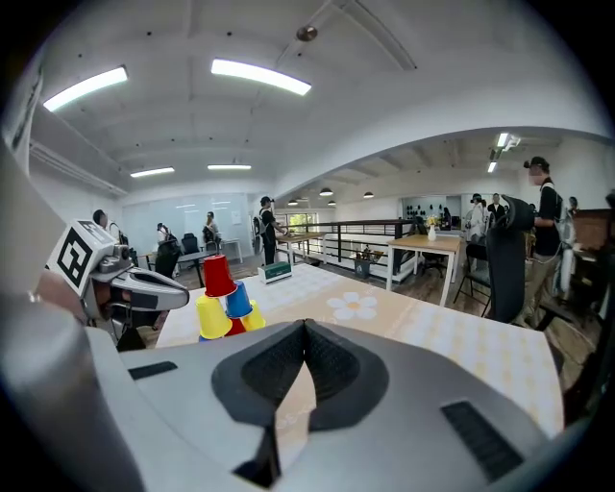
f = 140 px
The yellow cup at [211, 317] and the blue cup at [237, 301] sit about 0.08 m from each other.
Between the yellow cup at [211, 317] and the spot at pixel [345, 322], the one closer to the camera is the yellow cup at [211, 317].
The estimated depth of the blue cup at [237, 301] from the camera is 0.32 m.
